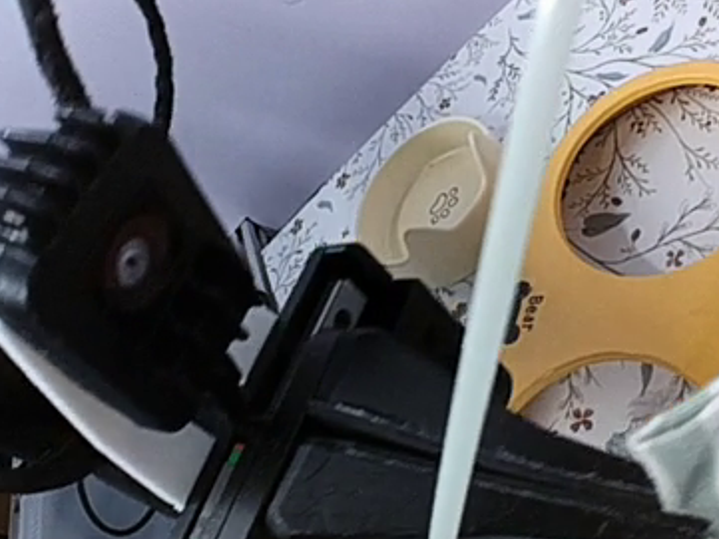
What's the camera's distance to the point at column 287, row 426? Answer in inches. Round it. 5 inches
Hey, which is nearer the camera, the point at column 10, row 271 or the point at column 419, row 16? the point at column 10, row 271
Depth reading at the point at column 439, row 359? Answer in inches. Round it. 7 inches
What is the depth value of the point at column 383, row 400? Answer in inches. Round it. 5 inches
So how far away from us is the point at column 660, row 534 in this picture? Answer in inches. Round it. 4 inches
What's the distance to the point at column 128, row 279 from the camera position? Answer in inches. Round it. 4 inches
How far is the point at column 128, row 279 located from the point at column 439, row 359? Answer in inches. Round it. 4 inches
